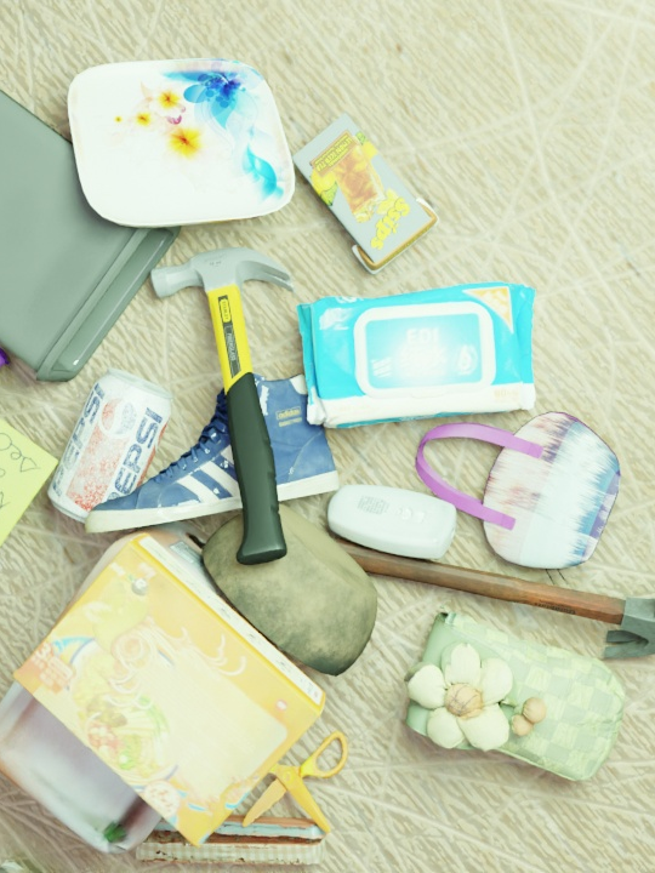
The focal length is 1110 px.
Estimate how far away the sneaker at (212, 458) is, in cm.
99.0
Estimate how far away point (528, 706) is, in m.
0.90
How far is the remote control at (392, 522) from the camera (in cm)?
99.2
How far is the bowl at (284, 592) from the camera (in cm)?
94.8
